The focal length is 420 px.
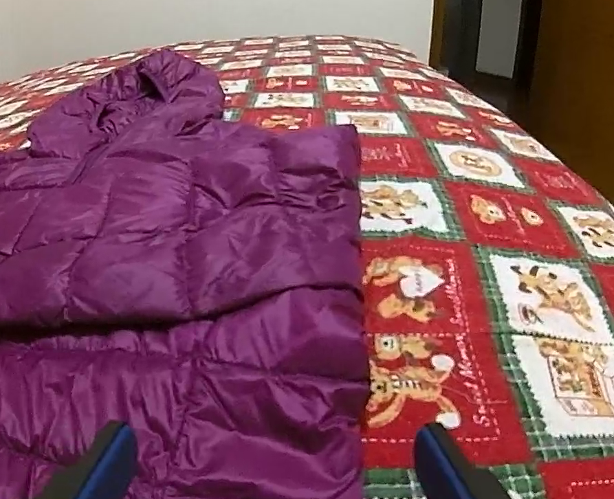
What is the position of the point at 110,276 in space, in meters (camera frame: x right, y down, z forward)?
(-0.093, 0.011, 0.185)

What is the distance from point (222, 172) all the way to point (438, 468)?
0.238 meters

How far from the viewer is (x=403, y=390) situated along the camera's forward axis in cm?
17.1

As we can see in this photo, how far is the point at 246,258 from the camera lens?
0.195 metres

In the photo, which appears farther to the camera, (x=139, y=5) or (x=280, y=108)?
(x=139, y=5)

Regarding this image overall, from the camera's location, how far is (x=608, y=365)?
0.592 ft

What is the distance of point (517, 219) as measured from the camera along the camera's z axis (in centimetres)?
30.1

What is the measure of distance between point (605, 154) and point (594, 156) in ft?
0.286

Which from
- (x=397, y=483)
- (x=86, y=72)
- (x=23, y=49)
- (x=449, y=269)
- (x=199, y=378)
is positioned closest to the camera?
(x=397, y=483)

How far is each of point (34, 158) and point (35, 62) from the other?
213.6 cm

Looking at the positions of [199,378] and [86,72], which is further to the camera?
[86,72]

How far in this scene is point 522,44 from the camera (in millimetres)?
3354

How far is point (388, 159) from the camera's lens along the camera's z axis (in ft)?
1.229

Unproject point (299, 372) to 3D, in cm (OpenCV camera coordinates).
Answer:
(-0.3, 4.6, 15.4)

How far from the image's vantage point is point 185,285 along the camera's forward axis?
0.614 ft

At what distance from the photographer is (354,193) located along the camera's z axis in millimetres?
261

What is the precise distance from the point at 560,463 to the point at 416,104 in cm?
49.2

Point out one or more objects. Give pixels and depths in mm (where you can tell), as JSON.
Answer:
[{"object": "wooden door", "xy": [608, 5]}, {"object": "purple hooded puffer jacket", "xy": [119, 273], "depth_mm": 187}]
